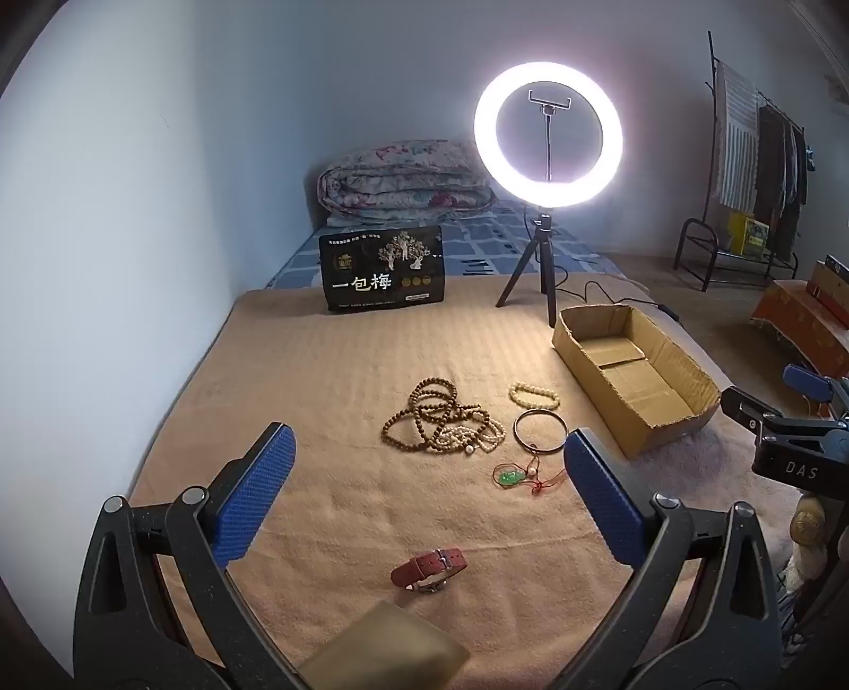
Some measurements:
Prompt: Which is nearest the camera out of the tan blanket seen at (339, 371) and the red watch strap seen at (429, 569)?
Response: the red watch strap

Prompt: what is distance of the folded floral quilt seen at (405, 180) to the camera
Round it.
Response: about 117 centimetres

Prompt: What's the minimum gripper opening that fits around the black snack bag seen at (382, 268)? Round it.
Response: about 15 centimetres

Prompt: What depth does the camera see the black snack bag seen at (382, 268) at? Round it.
Response: about 61 centimetres

Prompt: In the actual world, the black snack bag seen at (382, 268) is how far from the folded floral quilt seen at (405, 180)? Round it.
Response: about 74 centimetres

Prompt: What is the real-world size of the black snack bag seen at (382, 268) at its longest? Round it.
Response: about 24 centimetres

